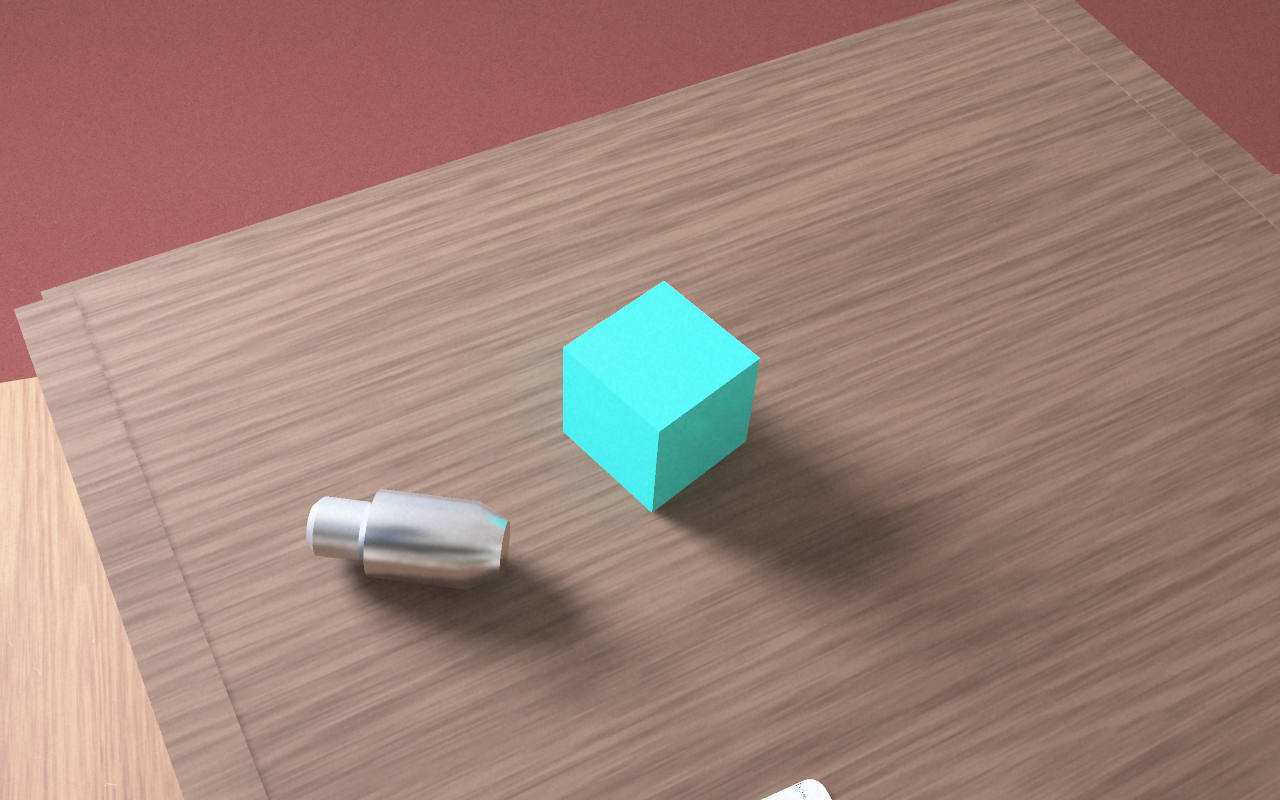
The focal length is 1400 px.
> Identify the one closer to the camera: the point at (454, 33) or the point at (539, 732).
The point at (539, 732).
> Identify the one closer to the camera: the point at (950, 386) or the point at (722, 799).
The point at (722, 799).
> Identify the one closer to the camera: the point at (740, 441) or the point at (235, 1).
The point at (740, 441).
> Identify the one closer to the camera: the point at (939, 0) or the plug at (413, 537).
The plug at (413, 537).
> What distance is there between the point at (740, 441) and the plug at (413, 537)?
Around 8.5 centimetres.
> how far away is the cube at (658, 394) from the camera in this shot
Around 30.7 centimetres.
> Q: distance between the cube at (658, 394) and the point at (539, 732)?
Around 7.6 centimetres.
